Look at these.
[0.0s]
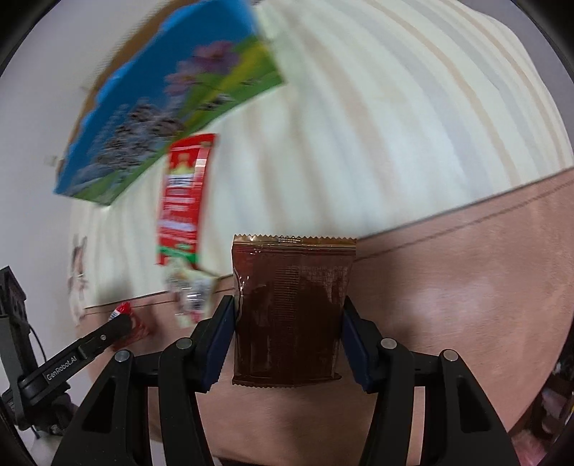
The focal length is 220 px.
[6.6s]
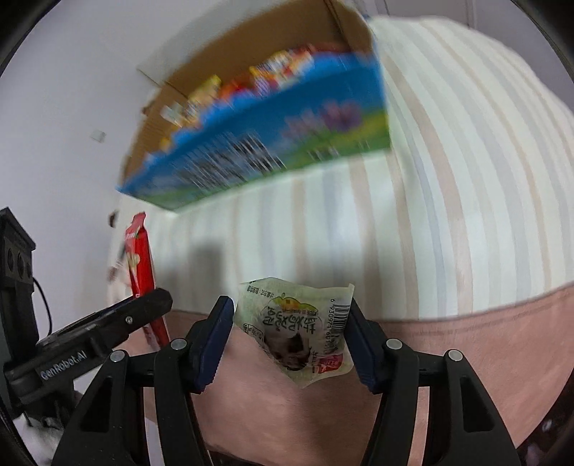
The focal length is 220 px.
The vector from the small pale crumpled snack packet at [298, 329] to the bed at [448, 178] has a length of 181 mm.
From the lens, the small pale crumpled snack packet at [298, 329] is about 101 mm away.
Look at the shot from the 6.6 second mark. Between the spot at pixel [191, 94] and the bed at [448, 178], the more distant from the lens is the spot at pixel [191, 94].
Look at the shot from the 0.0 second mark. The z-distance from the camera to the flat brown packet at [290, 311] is 103 mm.
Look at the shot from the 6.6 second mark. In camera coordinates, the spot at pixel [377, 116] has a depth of 135 mm.
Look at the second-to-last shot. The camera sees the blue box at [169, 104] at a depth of 139 mm.
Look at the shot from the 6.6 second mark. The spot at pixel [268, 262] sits 240 mm from the camera.
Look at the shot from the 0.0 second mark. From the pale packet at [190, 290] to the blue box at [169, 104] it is 170 mm.
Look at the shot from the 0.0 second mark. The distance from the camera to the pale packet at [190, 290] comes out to 191 mm.
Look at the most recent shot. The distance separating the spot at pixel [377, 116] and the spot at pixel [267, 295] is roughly 147 mm.
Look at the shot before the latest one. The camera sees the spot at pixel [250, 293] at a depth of 103 mm.
